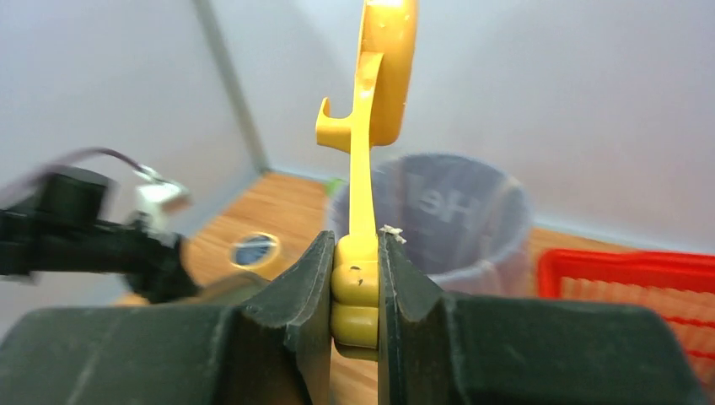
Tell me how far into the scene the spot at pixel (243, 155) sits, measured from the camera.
1.091 meters
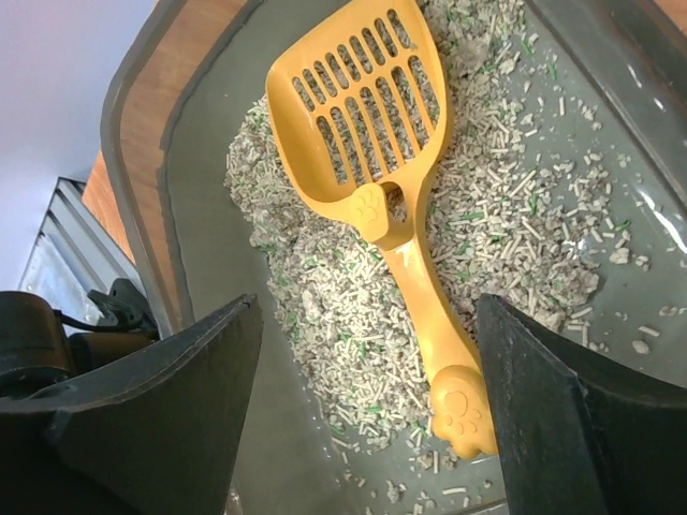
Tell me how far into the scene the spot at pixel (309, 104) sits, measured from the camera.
0.279 meters
